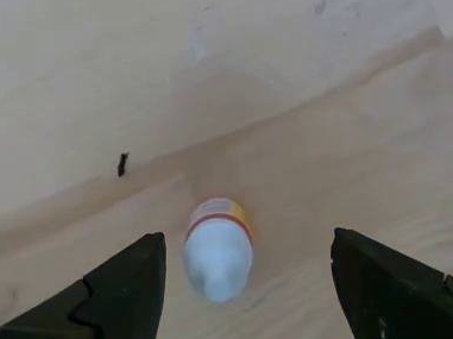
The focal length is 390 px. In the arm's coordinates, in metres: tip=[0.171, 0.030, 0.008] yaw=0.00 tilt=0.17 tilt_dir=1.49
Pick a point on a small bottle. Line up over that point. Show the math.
Small bottle: pixel (219, 238)
Going straight down, the gripper lands at: (245, 239)
Gap right in the picture ≈ -0.008 m
Gap up in the picture ≈ 0.005 m
Picture right, in the arm's axes = (cos(yaw), sin(yaw)) = (cos(0.00), sin(0.00)) = (1.000, 0.000)
Picture up, in the arm's axes = (-sin(yaw), cos(yaw)) = (0.000, 1.000)
Move = gap right × picture right + gap up × picture up = -0.008 × (1.000, 0.000) + 0.005 × (0.000, 1.000) = (-0.008, 0.005) m
Goal = tip + move = (0.171, 0.030) + (-0.008, 0.005) = (0.163, 0.035) m
Length of the move = √((-0.008)² + 0.005²) = 0.009 m
Already lined up (within 0.02 m)? 0.009 < 0.02, so yes
